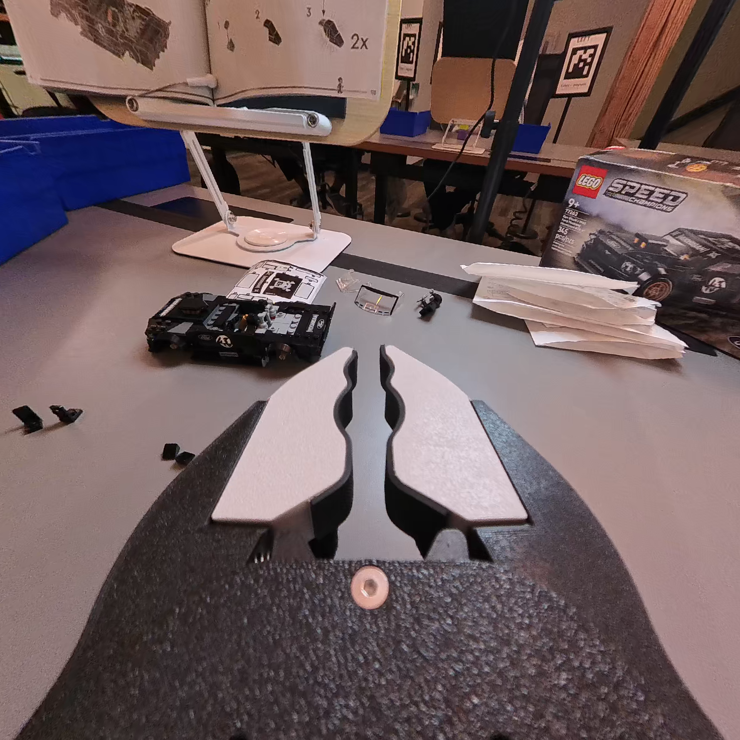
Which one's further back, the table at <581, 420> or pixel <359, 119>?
Pixel <359, 119>.

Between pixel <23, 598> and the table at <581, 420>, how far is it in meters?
0.357 m.

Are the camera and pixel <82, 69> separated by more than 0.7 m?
No.

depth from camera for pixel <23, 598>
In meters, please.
0.148 m.

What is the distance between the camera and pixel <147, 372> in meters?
0.261 m.

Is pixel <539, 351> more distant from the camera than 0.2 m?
Yes.

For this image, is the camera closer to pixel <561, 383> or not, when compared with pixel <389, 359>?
No.

